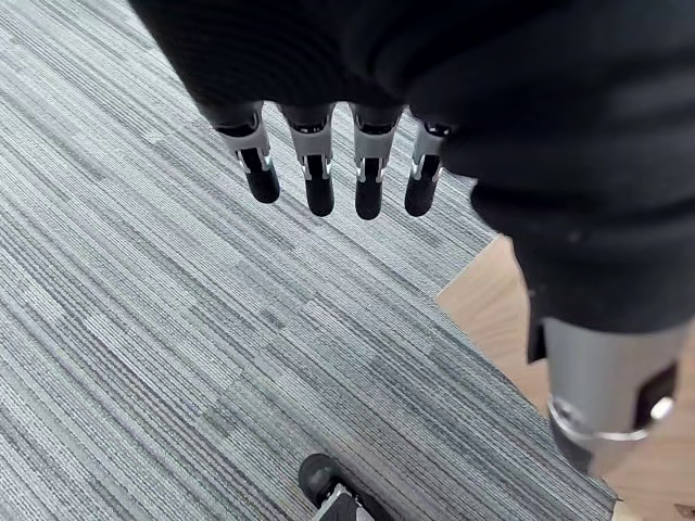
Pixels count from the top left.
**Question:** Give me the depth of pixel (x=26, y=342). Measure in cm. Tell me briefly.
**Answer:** Pixel (x=26, y=342) appears at a camera distance of 48.8 centimeters.

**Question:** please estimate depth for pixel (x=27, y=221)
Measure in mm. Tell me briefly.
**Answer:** Measured from the camera, pixel (x=27, y=221) is 567 millimeters away.

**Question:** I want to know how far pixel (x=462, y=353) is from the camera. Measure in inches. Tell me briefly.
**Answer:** Along the camera's viewing axis, pixel (x=462, y=353) is 23.0 inches out.

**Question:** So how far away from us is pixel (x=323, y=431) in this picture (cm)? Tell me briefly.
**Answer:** The estimated depth of pixel (x=323, y=431) from the camera is 49.7 centimeters.

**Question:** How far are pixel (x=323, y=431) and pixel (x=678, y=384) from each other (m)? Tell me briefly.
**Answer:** The direct distance between pixel (x=323, y=431) and pixel (x=678, y=384) works out to 0.423 meters.

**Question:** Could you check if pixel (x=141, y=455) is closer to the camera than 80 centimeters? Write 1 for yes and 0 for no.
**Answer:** 1

